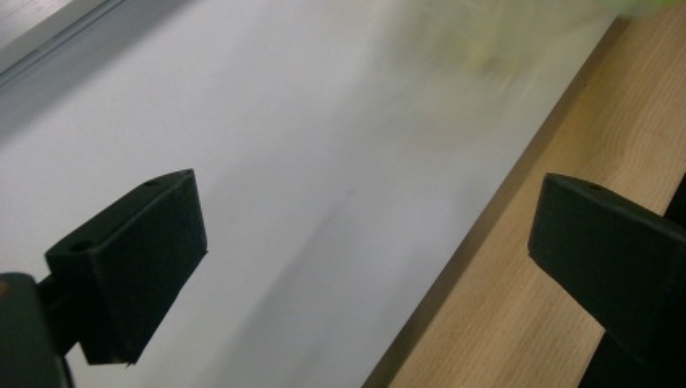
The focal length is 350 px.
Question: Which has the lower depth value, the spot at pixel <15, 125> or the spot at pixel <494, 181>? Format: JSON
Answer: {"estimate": "spot at pixel <494, 181>"}

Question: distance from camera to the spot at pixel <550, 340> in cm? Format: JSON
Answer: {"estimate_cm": 12.3}

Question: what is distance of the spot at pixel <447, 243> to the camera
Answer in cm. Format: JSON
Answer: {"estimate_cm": 12.8}

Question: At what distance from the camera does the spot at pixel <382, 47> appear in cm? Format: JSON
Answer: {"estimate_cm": 17.8}

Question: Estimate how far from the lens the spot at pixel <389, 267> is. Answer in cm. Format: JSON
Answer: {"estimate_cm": 12.6}

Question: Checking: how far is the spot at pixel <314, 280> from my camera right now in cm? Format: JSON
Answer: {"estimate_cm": 12.7}

